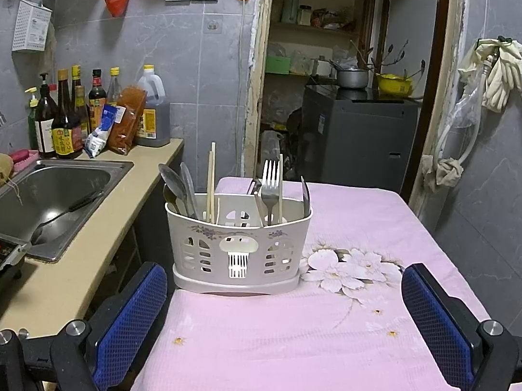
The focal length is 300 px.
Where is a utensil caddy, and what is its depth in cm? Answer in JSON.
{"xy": [202, 245], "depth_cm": 35.3}
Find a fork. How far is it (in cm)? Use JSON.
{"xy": [269, 193], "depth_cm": 40.3}
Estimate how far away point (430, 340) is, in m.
0.08
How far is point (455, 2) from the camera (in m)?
0.83
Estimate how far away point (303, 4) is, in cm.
196.0
